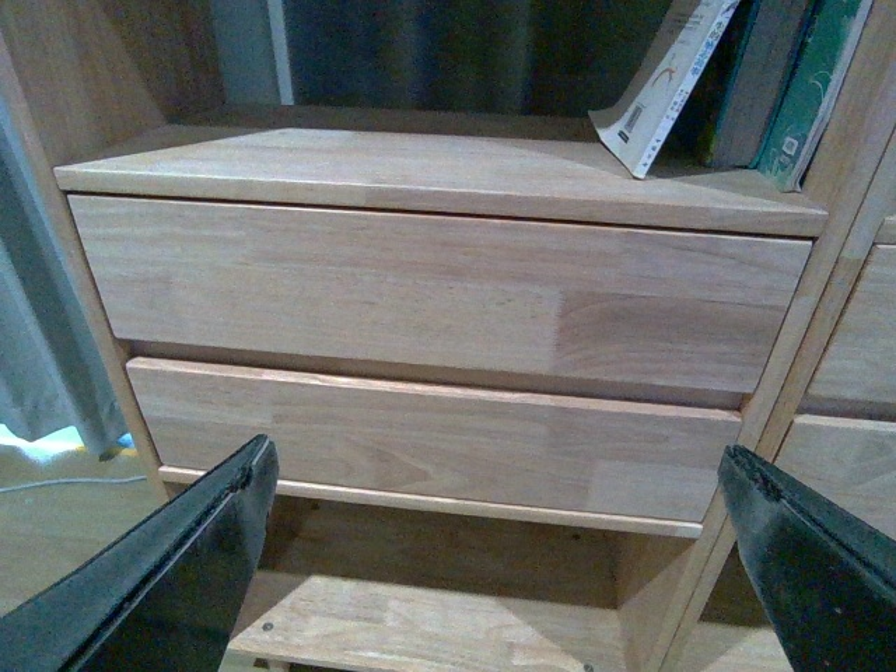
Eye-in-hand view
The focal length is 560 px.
(1) The teal book at (812, 84) on the left side of the tool? (yes/no)
Solution: No.
(2) what's the in-plane offset to the paperback at (671, 87) from the tool tip's line
No need to be exact. Spell it out.
Solution: Six inches to the right / one inch up.
(3) How far ahead of the fingertips, along the gripper's axis, is the paperback at (671, 87)? No need to be exact. Spell it out.
Solution: Fourteen inches.
(4) Please estimate how far the teal book at (812, 84) lies ahead of the gripper tips along its pointing axis. No need to be exact. Spell it out.
Solution: Thirteen inches.
(5) From the camera's perspective on the wrist, up or down to point at the teal book at (812, 84)?
Solution: Up.
